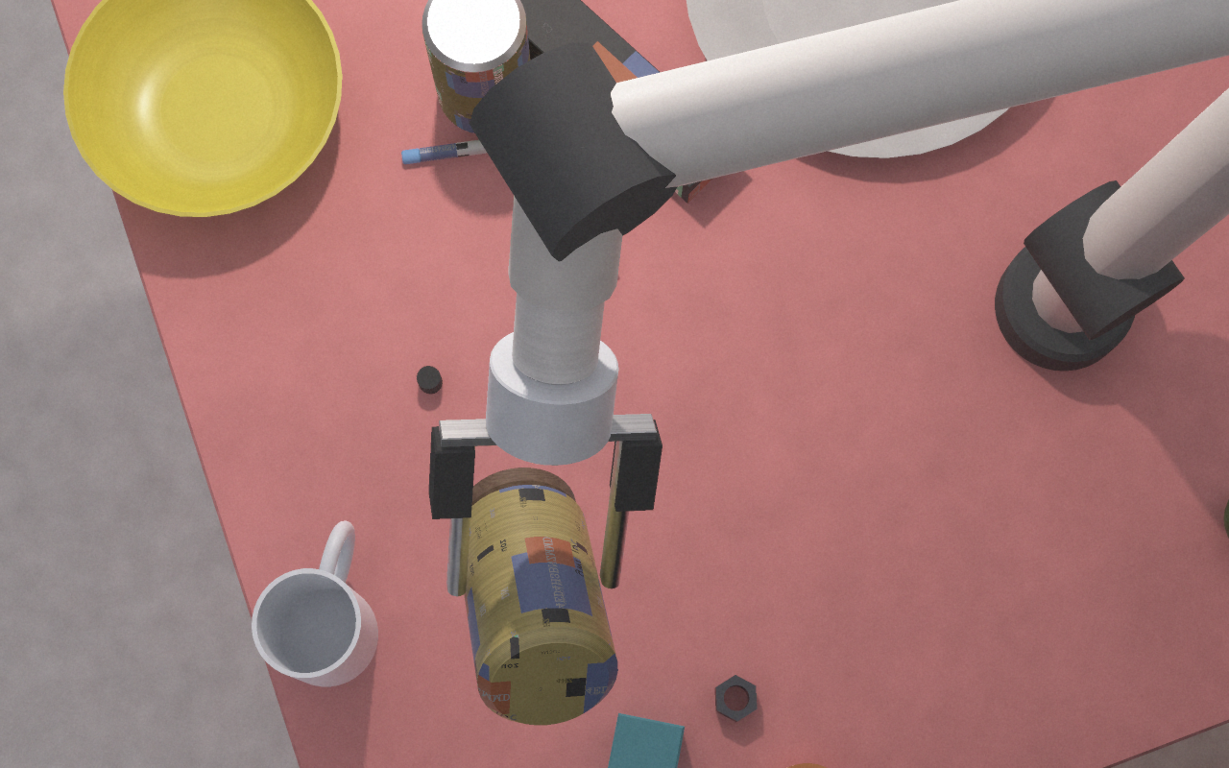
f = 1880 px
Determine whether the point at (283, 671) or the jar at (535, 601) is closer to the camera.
jar at (535, 601)
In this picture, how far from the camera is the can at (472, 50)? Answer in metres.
1.182
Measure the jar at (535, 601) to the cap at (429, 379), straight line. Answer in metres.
0.309
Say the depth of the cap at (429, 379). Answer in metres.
1.245
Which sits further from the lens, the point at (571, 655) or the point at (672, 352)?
point at (672, 352)
